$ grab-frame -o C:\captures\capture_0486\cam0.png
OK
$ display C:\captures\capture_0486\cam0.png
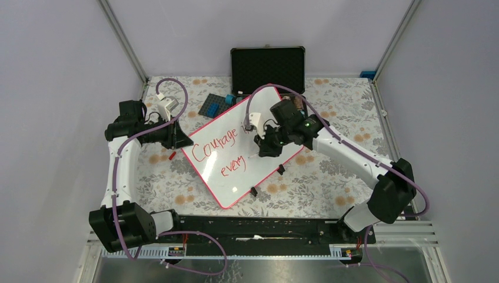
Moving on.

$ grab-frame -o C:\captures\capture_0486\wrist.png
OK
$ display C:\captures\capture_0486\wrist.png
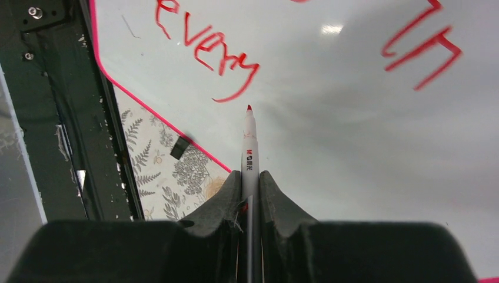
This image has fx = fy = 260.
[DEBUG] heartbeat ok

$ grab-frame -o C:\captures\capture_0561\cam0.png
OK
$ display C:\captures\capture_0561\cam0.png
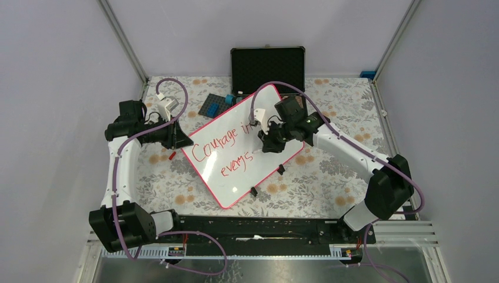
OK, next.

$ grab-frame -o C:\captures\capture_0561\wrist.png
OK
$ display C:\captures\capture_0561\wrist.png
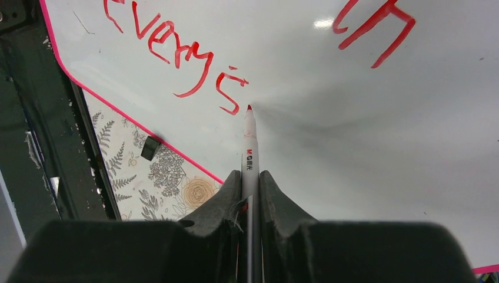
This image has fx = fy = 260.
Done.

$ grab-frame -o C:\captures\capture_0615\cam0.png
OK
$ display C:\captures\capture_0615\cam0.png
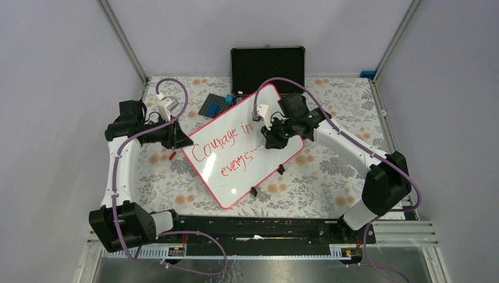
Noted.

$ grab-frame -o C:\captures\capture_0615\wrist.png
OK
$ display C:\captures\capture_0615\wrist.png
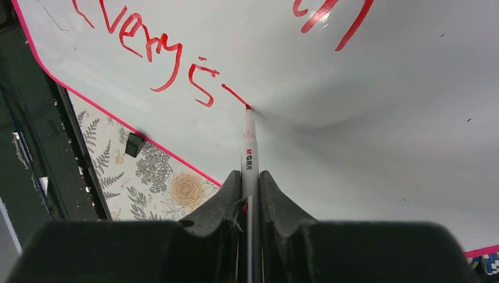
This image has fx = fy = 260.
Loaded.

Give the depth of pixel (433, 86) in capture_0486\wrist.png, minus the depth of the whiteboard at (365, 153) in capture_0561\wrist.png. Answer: -1.1 inches.
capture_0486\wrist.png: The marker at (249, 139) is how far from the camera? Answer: ~6.1 inches.
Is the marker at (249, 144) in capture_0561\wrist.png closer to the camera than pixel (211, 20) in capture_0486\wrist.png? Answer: Yes.
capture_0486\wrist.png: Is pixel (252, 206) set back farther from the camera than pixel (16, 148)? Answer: No.
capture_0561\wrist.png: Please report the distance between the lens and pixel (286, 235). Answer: ~1.7 inches.
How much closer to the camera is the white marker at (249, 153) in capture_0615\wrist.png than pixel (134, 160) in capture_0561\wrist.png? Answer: 6.6 inches.
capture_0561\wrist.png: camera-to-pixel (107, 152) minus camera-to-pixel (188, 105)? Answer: ~3.8 inches.
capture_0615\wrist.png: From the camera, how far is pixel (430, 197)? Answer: ~6.6 inches.
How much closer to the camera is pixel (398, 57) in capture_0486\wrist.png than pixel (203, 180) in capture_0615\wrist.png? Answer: 6.5 inches.
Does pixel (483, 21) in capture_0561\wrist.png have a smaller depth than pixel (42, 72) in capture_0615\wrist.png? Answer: Yes.
